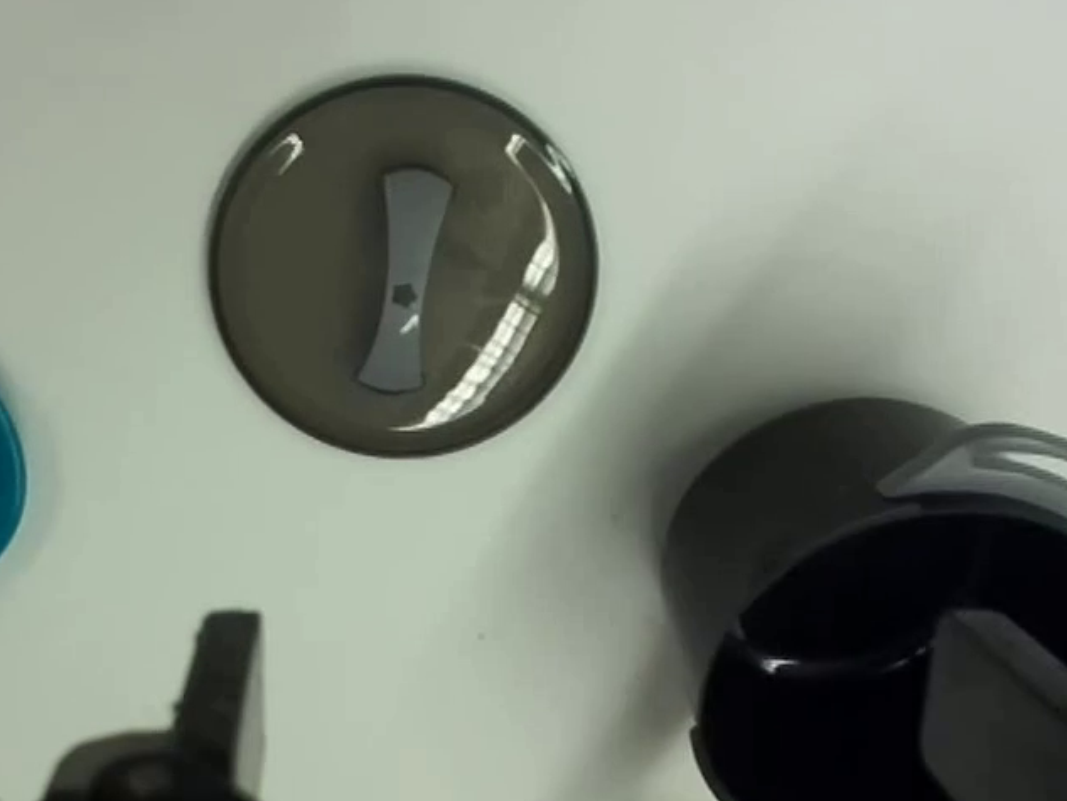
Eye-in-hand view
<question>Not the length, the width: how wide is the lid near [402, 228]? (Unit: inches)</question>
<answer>4.5 in</answer>
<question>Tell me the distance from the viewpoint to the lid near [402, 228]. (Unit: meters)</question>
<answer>0.353 m</answer>
